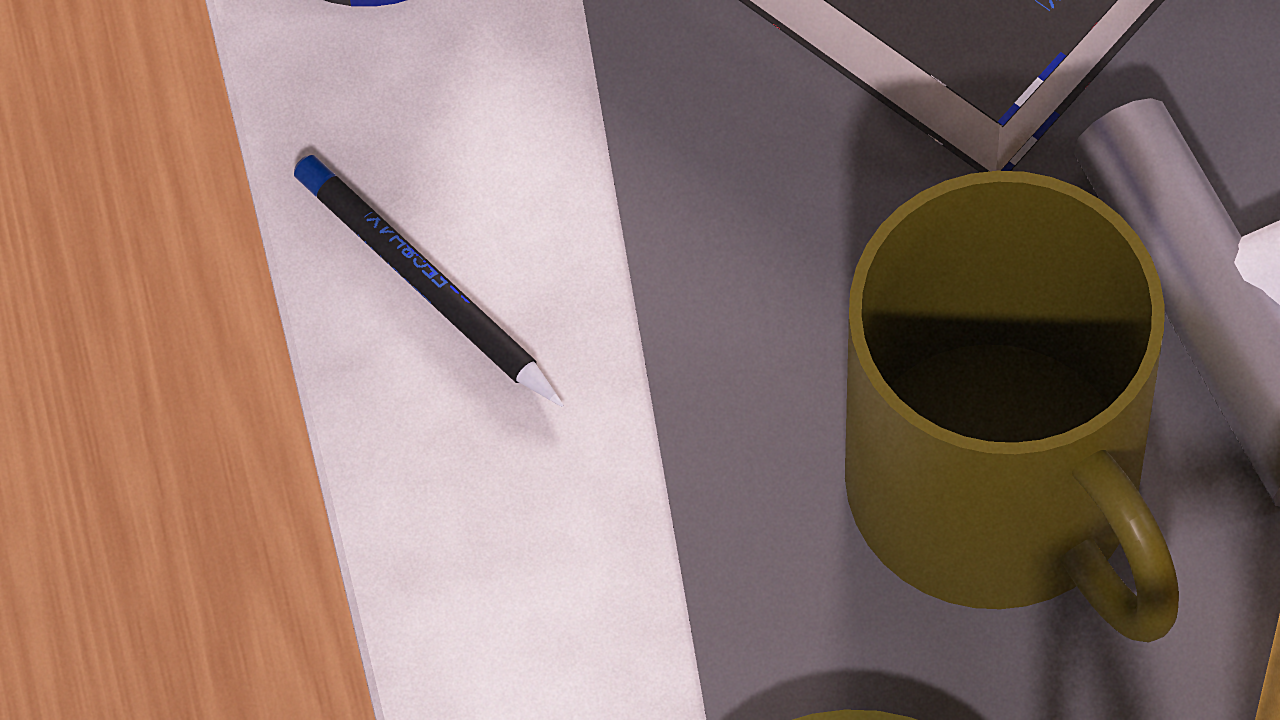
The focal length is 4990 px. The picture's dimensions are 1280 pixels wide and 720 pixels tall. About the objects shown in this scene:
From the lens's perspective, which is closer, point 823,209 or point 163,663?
point 823,209

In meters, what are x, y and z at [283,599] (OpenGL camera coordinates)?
(-0.158, -0.106, -2.211)

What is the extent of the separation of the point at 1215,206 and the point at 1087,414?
6.3 cm

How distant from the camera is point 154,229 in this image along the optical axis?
2.292 metres

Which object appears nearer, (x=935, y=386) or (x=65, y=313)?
(x=935, y=386)

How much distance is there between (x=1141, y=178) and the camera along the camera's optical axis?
4.203 ft

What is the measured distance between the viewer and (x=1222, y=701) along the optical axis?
1.246 m

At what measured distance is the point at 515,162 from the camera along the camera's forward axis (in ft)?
4.325

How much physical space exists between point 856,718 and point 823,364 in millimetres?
110

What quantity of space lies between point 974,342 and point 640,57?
12.3 centimetres

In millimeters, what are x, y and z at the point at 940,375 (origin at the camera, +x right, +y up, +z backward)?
(77, -4, -1282)

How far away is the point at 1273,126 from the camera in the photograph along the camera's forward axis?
1.315m

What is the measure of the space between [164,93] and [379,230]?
1036 millimetres

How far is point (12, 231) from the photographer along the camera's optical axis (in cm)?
229.3

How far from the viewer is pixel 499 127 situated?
1.323 m

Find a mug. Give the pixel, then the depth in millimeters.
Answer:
[1012,360], 1284 millimeters

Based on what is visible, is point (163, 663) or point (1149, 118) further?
point (163, 663)

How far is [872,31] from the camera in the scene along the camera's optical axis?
4.241ft
